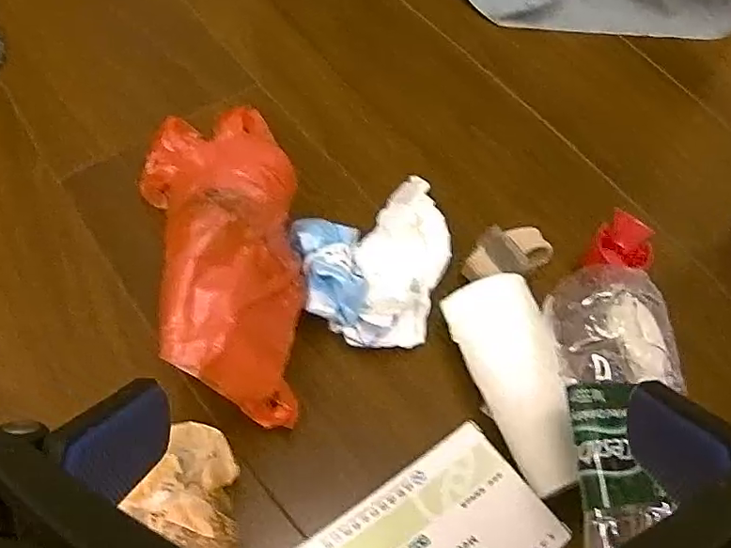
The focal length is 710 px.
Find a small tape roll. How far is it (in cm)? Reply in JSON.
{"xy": [502, 254], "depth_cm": 34.4}
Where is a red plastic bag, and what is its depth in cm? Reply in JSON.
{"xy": [225, 267], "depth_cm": 26.1}
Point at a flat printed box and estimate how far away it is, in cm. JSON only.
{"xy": [427, 522], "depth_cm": 26.9}
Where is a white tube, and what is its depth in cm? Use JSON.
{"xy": [512, 361], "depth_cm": 30.8}
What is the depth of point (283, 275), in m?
0.281
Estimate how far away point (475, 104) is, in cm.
42.4
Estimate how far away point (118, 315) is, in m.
0.297
